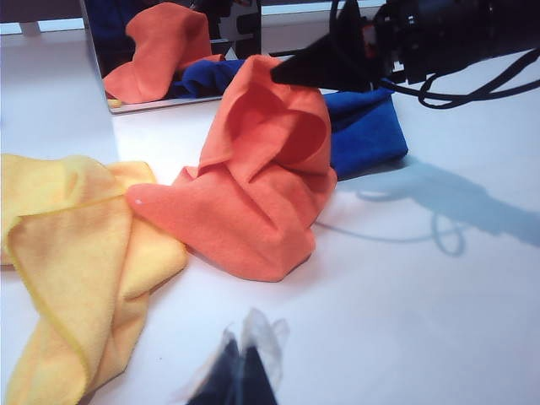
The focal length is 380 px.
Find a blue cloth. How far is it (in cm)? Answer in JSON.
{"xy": [205, 78], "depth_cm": 48.6}
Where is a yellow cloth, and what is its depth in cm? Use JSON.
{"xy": [89, 261], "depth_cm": 29.4}
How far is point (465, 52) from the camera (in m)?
0.259
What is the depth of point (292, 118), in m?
0.341
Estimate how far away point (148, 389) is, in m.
0.270
